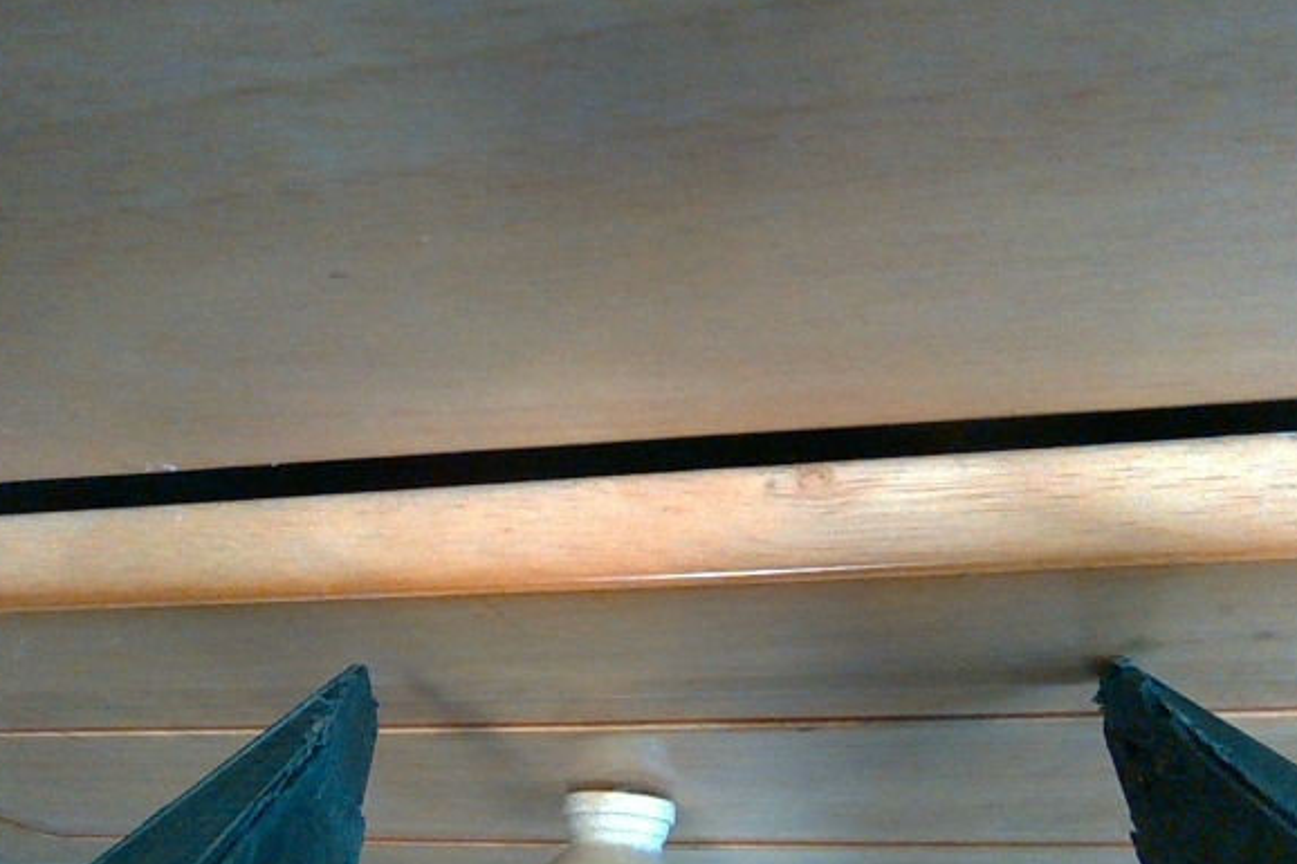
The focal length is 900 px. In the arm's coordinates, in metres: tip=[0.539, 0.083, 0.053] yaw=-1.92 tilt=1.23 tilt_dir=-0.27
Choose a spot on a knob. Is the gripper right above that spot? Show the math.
Knob: pixel (615, 862)
Where the gripper would land: (720, 687)
Gap right in the picture ≈ -0.021 m
Gap up in the picture ≈ -0.006 m
Picture right, in the arm's axes = (cos(yaw), sin(yaw)) = (cos(-1.92), sin(-1.92)) = (-0.342, -0.940)
Picture up, in the arm's axes = (-sin(yaw), cos(yaw)) = (0.940, -0.342)
Move = gap right * picture right + gap up * picture up = -0.021 * (-0.342, -0.940) + (-0.006) * (0.940, -0.342) = (0.002, 0.022) m
Target = tip + move = (0.539, 0.083) + (0.002, 0.022) = (0.541, 0.105) m
Distance to move = sqrt(0.002^2 + 0.022^2) = 0.022 m
Lined up (within 0.02 m)? 0.022 >= 0.02, so no
